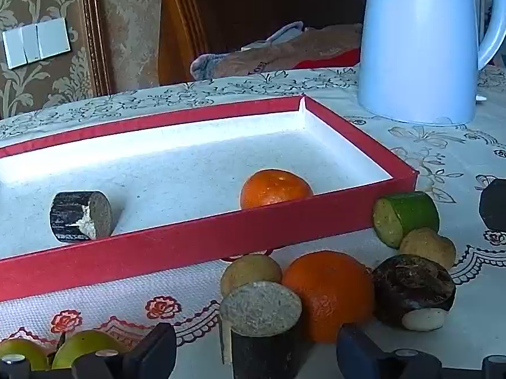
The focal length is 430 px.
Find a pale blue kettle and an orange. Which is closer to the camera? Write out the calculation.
Pale blue kettle: at (424, 54), depth ≈ 41.4 cm
Orange: at (268, 186), depth ≈ 25.1 cm
Comparison: 25.1 < 41.4
Answer: orange
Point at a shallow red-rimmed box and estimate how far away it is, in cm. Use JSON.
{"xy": [227, 142], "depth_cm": 39.0}
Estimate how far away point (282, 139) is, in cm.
39.3
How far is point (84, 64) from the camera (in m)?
0.976
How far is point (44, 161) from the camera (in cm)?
35.5
